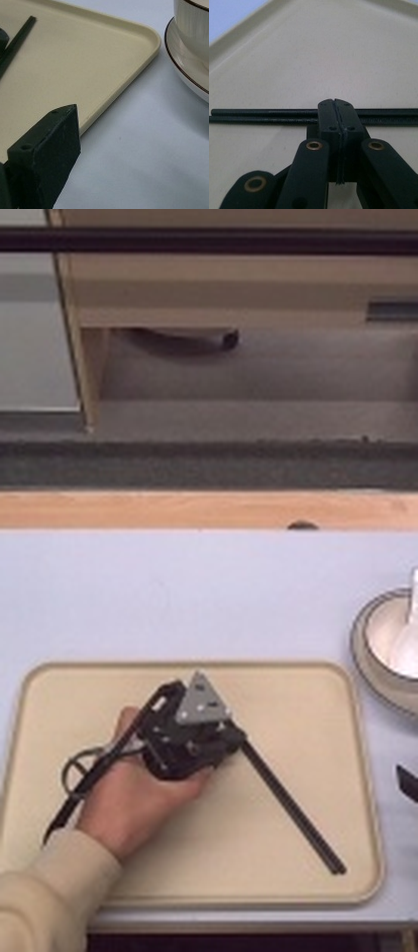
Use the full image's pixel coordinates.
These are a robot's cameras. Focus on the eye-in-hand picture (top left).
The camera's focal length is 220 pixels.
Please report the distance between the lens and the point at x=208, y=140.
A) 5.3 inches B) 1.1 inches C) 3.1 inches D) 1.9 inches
A
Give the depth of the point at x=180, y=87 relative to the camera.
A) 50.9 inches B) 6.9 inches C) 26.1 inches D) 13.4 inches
B
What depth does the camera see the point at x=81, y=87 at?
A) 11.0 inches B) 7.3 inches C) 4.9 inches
B
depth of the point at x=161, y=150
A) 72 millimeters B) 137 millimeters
B
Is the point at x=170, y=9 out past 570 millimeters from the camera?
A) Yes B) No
B
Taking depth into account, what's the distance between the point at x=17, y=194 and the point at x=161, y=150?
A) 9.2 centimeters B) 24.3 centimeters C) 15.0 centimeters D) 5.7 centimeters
A
